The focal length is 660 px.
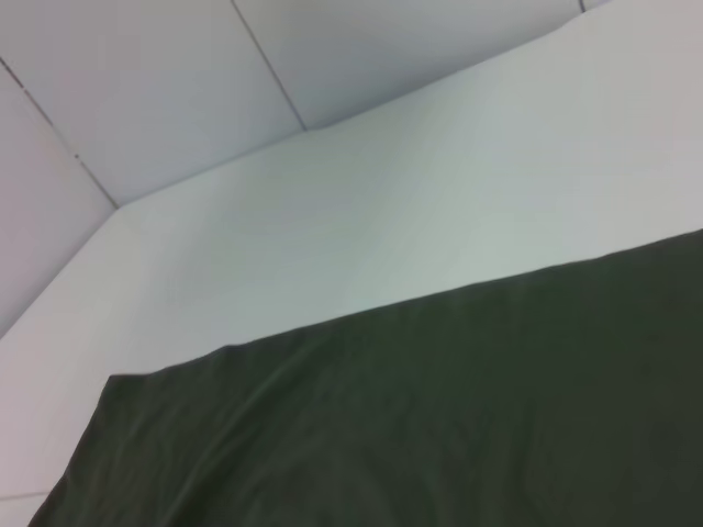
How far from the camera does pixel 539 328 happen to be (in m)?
0.410

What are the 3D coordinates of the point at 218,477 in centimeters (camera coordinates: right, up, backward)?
(-9.3, -13.9, -44.4)

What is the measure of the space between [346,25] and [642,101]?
40.9 centimetres

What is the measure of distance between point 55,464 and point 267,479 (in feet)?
0.841

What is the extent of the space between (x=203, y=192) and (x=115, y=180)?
0.662ft

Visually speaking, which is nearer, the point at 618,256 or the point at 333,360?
the point at 618,256

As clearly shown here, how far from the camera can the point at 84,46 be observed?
0.941m

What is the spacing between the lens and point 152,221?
981 mm

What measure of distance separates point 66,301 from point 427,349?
62.4 cm

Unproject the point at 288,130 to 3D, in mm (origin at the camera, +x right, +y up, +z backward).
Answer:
(-100, 197, -958)

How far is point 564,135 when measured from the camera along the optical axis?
58.7 centimetres

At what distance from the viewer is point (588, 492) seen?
1.014 feet

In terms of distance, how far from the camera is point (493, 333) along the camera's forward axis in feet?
1.401

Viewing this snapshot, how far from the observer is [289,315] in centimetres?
57.6

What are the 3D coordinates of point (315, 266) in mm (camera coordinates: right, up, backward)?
(-40, 0, -624)

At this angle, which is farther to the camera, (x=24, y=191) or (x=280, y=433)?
(x=24, y=191)

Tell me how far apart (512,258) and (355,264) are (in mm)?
158

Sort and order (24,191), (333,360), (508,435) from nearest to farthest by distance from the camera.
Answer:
(508,435), (333,360), (24,191)

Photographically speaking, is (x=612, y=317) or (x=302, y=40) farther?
(x=302, y=40)

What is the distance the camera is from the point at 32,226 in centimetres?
98.6

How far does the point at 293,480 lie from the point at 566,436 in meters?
0.167

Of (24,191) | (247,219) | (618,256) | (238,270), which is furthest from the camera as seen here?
(24,191)

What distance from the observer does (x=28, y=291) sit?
38.02 inches
